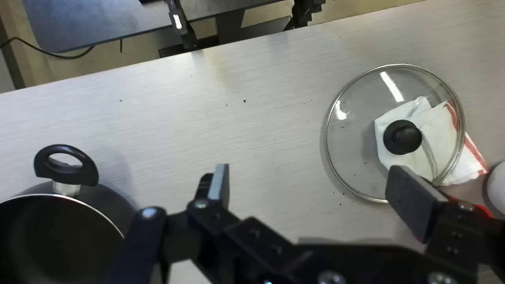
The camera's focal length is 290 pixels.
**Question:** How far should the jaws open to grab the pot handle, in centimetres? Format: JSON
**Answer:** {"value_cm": 5.1}

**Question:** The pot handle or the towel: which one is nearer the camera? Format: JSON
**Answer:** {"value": "pot handle"}

